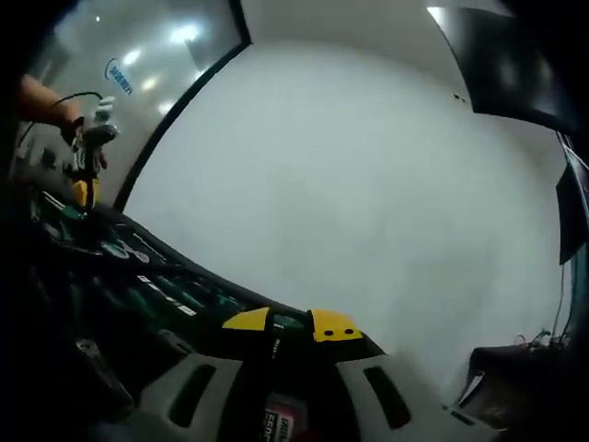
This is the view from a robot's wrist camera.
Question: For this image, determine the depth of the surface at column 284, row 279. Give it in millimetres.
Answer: Roughly 627 millimetres.

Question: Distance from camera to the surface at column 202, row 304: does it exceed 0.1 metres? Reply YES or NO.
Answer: YES

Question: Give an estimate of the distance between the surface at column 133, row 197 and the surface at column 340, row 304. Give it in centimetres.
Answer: Estimated: 109.0 centimetres.

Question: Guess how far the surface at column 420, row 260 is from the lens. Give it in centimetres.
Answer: The camera is 59.7 centimetres from the surface at column 420, row 260.

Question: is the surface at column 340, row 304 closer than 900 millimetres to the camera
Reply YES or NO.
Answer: YES

